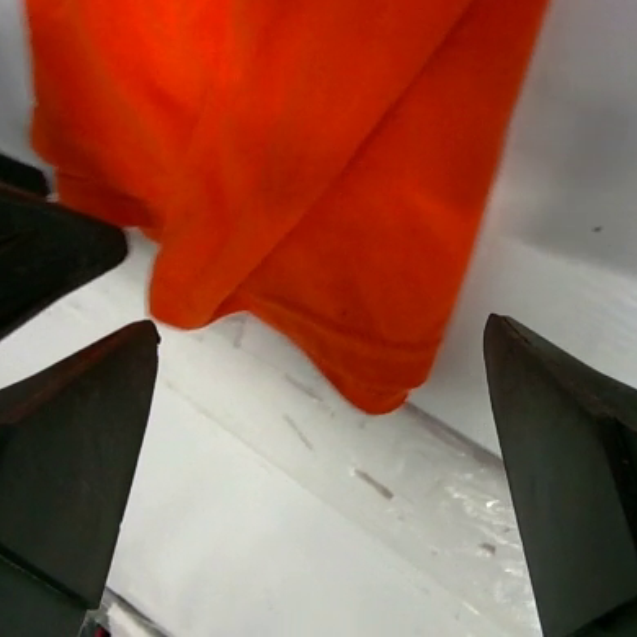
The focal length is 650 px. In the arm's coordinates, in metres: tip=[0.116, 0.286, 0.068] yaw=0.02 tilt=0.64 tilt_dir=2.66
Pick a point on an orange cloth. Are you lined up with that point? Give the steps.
Orange cloth: at (283, 40)
Going straight down, the gripper lands at: (398, 257)
Offset right in the picture ≈ -0.032 m
Offset up in the picture ≈ 0.056 m
Picture right, in the arm's axes = (cos(yaw), sin(yaw)) = (cos(0.02), sin(0.02)) = (1.000, 0.020)
Picture up, in the arm's axes = (-sin(yaw), cos(yaw)) = (-0.020, 1.000)
Move = offset right × picture right + offset up × picture up = -0.032 × (1.000, 0.020) + 0.056 × (-0.020, 1.000) = (-0.033, 0.055) m
Target = tip + move = (0.116, 0.286) + (-0.033, 0.055) = (0.083, 0.341) m
Length of the move = √((-0.033)² + 0.055²) = 0.064 m
Lined up (within 0.02 m)? 0.064 ≥ 0.02, so no
